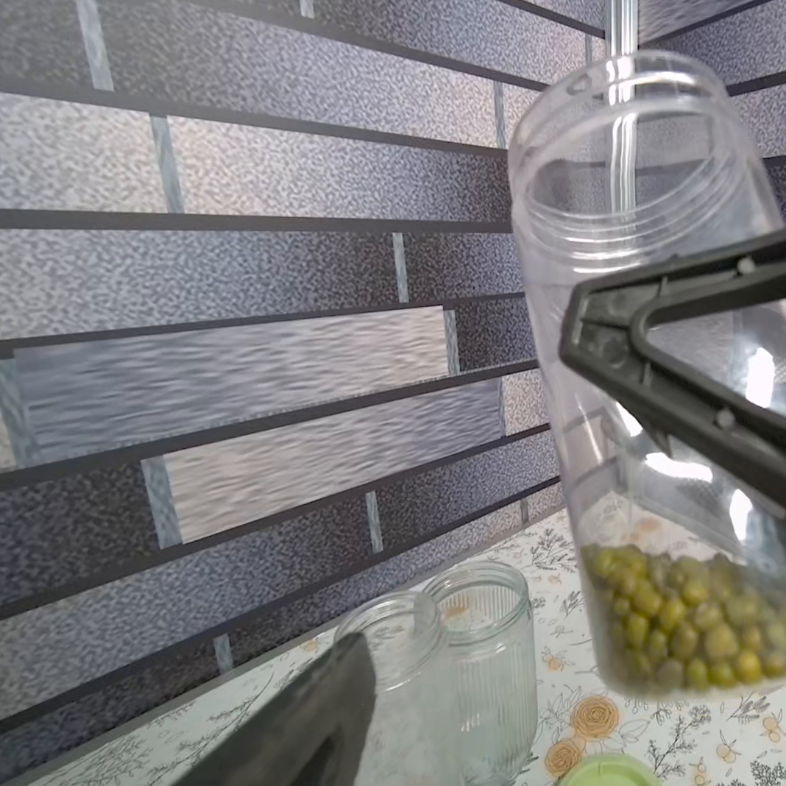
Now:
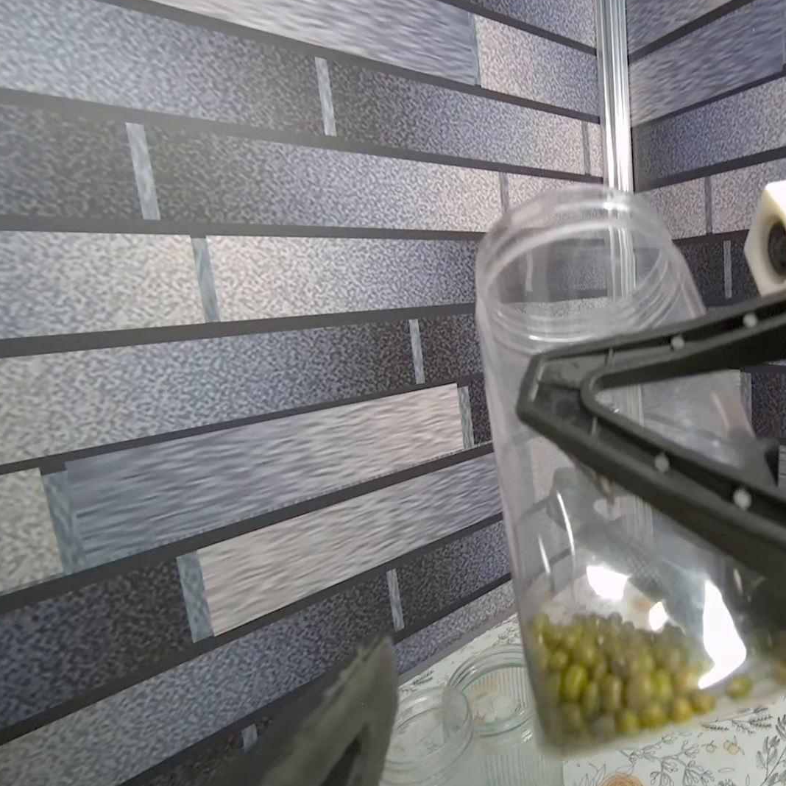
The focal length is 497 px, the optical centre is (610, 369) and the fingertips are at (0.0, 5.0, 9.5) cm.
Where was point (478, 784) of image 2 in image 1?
[448, 694]
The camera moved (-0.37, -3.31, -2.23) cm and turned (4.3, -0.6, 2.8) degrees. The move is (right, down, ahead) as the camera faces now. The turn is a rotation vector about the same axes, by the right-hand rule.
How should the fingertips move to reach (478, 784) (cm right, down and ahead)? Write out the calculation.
Match in image 1: (448, 694)
Lens distortion: small, but non-square pixels can throw off triangulation
Depth by eye: about 27.1 cm
Right of the camera: about -7.3 cm
Down from the camera: about 21.3 cm
Offset = (right, down, depth) - fingertips = (-7.3, 21.3, 27.1) - (0.0, 5.0, 9.5) = (-7.3, 16.3, 17.6) cm
Would the fingertips close on that exact spot? no
